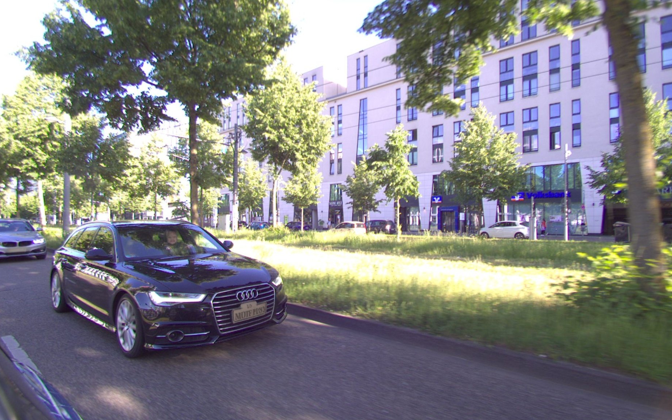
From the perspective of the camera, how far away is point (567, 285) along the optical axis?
755cm

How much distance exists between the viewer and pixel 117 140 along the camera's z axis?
691 inches

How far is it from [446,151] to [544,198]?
38.6 feet

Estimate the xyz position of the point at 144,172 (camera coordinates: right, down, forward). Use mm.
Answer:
(-19209, -3697, 36253)

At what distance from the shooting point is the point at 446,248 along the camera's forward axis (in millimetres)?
14905

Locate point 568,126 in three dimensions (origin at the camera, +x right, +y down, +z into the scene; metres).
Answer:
(22.57, -7.93, 35.35)

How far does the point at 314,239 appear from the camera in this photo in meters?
20.3

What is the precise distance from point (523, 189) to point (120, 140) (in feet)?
81.4

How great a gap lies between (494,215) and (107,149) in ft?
119

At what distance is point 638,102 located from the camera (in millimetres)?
3969

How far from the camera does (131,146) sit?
59.7 ft

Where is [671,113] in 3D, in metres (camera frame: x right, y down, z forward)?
(19.63, -5.48, 21.38)

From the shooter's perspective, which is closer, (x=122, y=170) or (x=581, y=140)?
(x=122, y=170)

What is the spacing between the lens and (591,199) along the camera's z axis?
111 feet

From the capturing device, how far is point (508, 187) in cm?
2663

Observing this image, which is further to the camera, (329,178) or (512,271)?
(329,178)

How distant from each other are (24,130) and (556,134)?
4312 centimetres

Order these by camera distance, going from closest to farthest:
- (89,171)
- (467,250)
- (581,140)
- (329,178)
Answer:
(467,250), (89,171), (581,140), (329,178)

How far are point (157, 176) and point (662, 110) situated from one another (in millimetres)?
40803

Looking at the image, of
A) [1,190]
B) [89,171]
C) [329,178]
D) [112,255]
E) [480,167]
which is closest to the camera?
[112,255]

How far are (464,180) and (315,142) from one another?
11.3 metres

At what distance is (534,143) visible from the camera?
4066cm

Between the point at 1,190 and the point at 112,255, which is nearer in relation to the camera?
the point at 112,255
